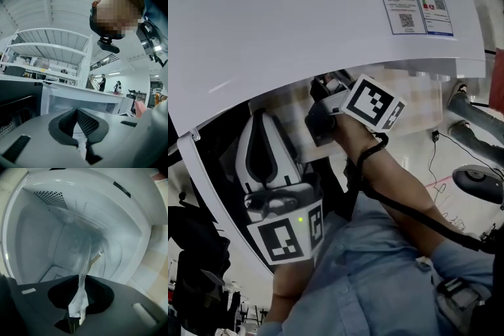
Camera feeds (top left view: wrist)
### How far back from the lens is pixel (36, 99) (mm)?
64

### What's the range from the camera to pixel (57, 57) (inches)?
36.6

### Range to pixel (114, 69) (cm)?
361.0

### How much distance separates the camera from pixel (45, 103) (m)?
0.089

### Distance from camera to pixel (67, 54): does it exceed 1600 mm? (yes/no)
No.

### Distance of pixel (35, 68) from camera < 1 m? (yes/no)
Yes.

